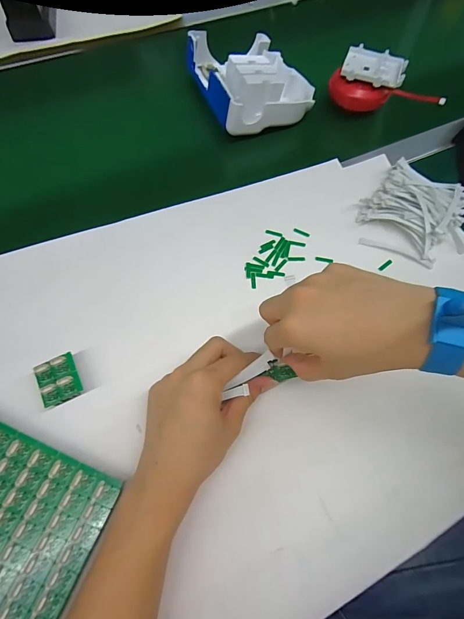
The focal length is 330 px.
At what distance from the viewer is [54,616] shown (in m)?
0.25

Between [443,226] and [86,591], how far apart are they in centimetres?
49.5

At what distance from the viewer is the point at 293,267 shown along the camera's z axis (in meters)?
0.39

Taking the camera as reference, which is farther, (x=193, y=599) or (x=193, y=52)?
(x=193, y=52)

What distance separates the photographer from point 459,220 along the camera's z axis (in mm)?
411

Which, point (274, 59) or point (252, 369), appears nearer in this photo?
point (252, 369)

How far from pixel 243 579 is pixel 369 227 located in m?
0.40

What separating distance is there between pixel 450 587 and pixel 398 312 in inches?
16.01

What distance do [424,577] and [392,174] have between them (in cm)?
51.0

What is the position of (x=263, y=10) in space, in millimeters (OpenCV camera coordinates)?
(63, -592, 652)

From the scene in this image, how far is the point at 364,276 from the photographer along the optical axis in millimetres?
248

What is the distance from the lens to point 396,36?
913 mm

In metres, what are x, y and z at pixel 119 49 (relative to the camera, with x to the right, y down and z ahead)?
(-0.200, -0.462, 0.586)

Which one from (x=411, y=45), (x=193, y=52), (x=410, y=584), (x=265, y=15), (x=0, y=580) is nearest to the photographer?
(x=0, y=580)

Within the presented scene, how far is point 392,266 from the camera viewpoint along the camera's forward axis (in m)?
0.40

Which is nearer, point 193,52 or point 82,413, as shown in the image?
point 82,413

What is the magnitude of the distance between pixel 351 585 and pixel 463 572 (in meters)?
0.23

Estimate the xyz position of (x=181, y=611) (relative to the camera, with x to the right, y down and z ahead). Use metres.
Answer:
(-0.040, 0.242, 0.264)

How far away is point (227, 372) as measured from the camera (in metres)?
0.28

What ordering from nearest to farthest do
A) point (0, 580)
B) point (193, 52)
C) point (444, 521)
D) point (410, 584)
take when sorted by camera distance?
point (0, 580), point (444, 521), point (410, 584), point (193, 52)

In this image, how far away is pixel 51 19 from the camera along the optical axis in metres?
0.56

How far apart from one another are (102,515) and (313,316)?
23.7 cm

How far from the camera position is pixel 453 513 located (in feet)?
1.01
